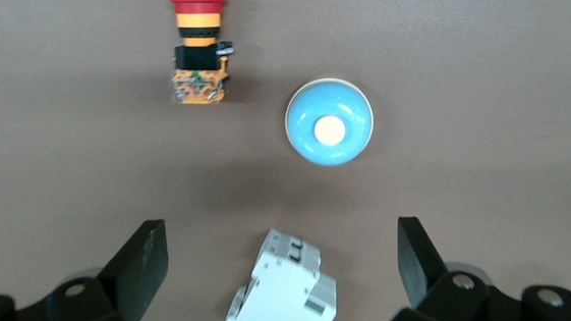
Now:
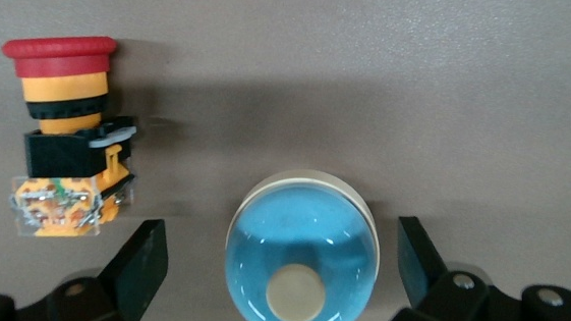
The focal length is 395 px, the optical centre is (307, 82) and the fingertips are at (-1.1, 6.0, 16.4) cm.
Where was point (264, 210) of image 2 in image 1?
[312, 91]
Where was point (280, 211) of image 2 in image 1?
[321, 92]
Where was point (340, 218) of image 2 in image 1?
[354, 99]
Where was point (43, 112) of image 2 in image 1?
[189, 33]
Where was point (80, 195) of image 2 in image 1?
[209, 81]
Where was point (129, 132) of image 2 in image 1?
[232, 49]
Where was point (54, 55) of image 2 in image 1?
[196, 1]
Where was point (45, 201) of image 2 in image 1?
[189, 83]
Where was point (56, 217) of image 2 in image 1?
[195, 93]
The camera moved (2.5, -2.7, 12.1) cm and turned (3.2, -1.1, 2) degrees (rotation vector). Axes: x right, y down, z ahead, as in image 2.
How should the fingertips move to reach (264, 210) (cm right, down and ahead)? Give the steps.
Match in image 1: (312, 91)
Lens distortion: small
Without the rotation = (312, 91) rotated by (-3.2, 1.1, -2) degrees = (320, 113)
Shift in y = 113 - 210 = -97 px
Pixels from centre = 113 - 82 = 31 px
Depth = (focal length · move down - pixels from centre · move ahead) / shift = (395 · (-2.7) - 31 · 12.1) / (-97) = (-1066.5 - 375.1) / (-97) = -1441.6 / (-97) = 14.9 cm
Right of the camera = (x - centre x) · depth / focal length = (264 - 307) · 14.9 / 395 = -1.6 cm
Down from the camera = (y - centre y) · depth / focal length = (210 - 82) · 14.9 / 395 = 4.8 cm
Offset = (right, down, depth) - fingertips = (-1.6, 4.8, 14.9) - (-1.1, 6.0, 16.4) = (-0.5, -1.2, -1.5) cm
Would the fingertips close on that exact spot? maybe
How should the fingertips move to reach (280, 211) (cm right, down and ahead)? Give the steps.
Match in image 1: (321, 92)
Lens distortion: small
Without the rotation = (321, 92) rotated by (-3.2, 1.1, -2) degrees = (329, 114)
Shift in y = 114 - 211 = -97 px
Pixels from centre = 114 - 82 = 32 px
Depth = (focal length · move down - pixels from centre · move ahead) / shift = (395 · (-2.7) - 32 · 12.1) / (-97) = (-1066.5 - 387.2) / (-97) = -1453.7 / (-97) = 15.0 cm
Right of the camera = (x - centre x) · depth / focal length = (280 - 307) · 15.0 / 395 = -1.0 cm
Down from the camera = (y - centre y) · depth / focal length = (211 - 82) · 15.0 / 395 = 4.9 cm
Offset = (right, down, depth) - fingertips = (-1.0, 4.9, 15.0) - (-1.1, 6.0, 16.4) = (0.1, -1.1, -1.4) cm
Would the fingertips close on that exact spot? maybe
